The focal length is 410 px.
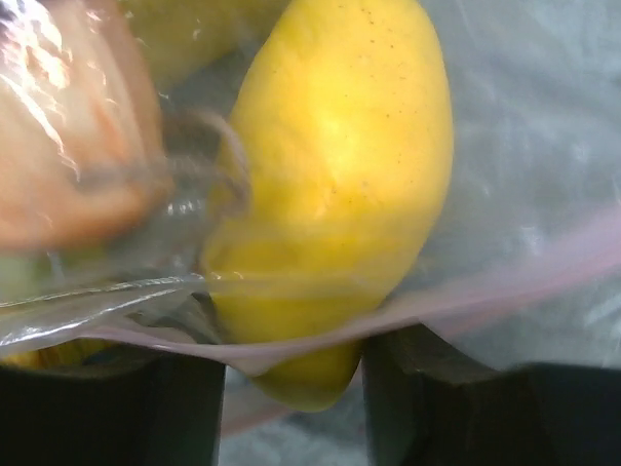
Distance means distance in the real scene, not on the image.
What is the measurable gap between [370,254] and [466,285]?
0.065 metres

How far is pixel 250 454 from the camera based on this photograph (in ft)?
0.526

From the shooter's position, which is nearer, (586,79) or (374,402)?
(374,402)

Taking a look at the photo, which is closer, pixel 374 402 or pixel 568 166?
pixel 374 402

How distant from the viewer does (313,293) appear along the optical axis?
0.101 metres

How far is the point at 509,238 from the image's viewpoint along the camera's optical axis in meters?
0.146

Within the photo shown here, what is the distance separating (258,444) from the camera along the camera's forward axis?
0.160 m

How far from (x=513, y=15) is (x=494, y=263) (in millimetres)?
89

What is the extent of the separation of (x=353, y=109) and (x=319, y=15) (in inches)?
1.07

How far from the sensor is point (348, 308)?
0.349 feet

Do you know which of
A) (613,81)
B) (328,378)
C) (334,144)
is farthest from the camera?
(613,81)

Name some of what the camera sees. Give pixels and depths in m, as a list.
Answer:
- pink zip strip (468, 301): 0.148 m

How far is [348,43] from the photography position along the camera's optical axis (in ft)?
0.330

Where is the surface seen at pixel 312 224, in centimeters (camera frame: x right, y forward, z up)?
(0.0, 9.5, 0.2)

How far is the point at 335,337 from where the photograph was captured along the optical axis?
10.8 centimetres

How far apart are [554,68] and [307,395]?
0.459 feet

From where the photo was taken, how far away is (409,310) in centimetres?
14.7

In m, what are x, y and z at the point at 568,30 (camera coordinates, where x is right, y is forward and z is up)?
(0.091, 0.141, 0.071)
